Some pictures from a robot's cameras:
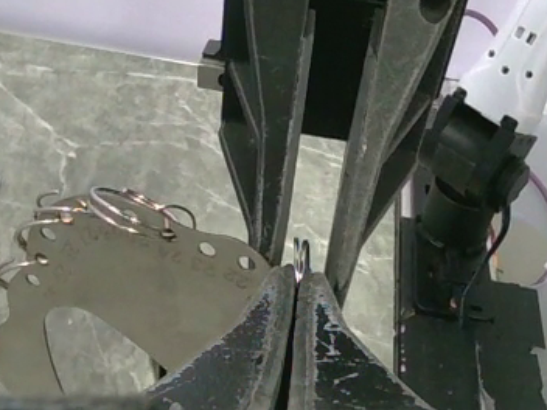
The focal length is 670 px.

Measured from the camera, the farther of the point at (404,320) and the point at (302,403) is the point at (404,320).
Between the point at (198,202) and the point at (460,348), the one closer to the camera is the point at (460,348).
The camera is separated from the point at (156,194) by 25 inches.
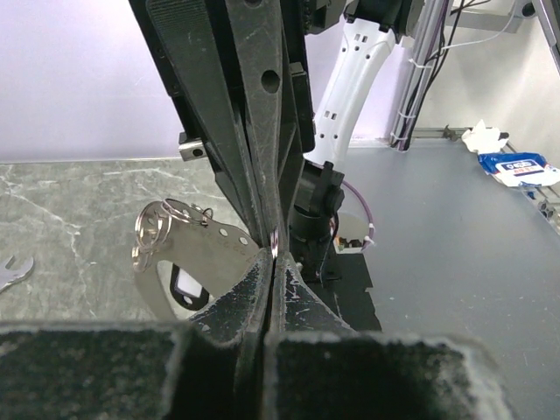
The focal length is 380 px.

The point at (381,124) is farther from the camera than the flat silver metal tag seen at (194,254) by 26 inches.
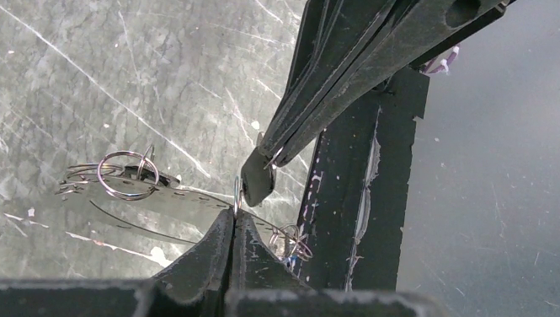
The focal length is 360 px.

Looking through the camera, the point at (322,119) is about 5 inches away.
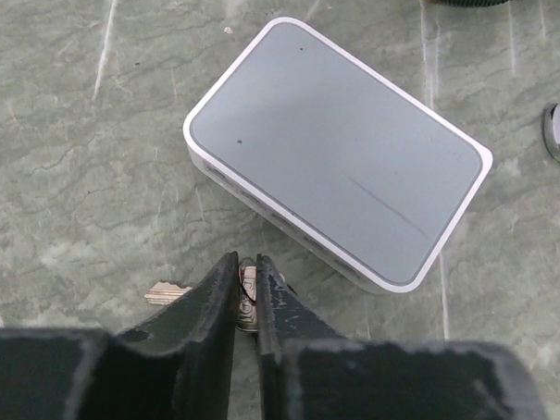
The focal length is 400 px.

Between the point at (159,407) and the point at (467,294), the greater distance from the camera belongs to the point at (467,294).
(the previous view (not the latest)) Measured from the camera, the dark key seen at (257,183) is 6 inches away.
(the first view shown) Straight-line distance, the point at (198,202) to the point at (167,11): 12 inches.
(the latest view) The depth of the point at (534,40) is 8 inches.
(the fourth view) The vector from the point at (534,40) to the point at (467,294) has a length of 5 inches.
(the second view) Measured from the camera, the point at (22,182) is 27 inches away.
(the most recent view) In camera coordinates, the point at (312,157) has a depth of 6 inches.
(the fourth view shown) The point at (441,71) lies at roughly 7 inches from the camera.
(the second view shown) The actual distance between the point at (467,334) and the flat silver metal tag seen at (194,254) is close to 19 inches.
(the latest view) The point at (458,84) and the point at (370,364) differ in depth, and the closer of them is the point at (370,364).
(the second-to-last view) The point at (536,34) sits 23 inches from the camera.
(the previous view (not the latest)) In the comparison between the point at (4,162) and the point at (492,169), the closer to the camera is the point at (4,162).
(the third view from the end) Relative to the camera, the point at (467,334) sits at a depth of 20 inches.
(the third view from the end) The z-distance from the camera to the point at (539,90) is 42 inches.
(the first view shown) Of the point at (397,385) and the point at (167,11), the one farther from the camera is the point at (167,11).
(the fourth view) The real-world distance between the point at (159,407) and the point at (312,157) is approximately 5 inches.
